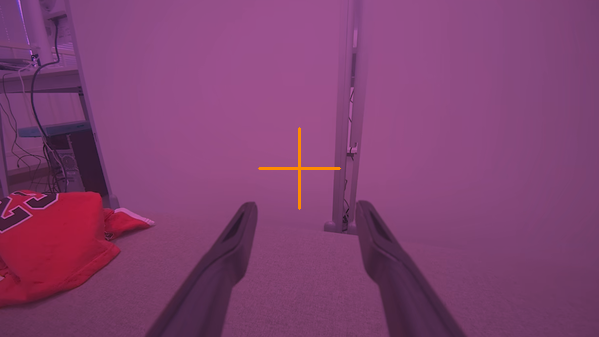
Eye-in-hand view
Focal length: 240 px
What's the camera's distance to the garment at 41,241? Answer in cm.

32.3 cm.

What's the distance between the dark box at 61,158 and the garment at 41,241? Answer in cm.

172.7 cm.

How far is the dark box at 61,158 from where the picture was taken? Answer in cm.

156.4 cm.

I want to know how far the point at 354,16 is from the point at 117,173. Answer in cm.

105.8 cm.

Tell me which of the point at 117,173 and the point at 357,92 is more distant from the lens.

The point at 117,173.

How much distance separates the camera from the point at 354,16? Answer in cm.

64.5 cm.

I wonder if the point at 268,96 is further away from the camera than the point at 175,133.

No.

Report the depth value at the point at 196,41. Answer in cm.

77.4 cm.

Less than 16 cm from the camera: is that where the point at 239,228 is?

Yes.

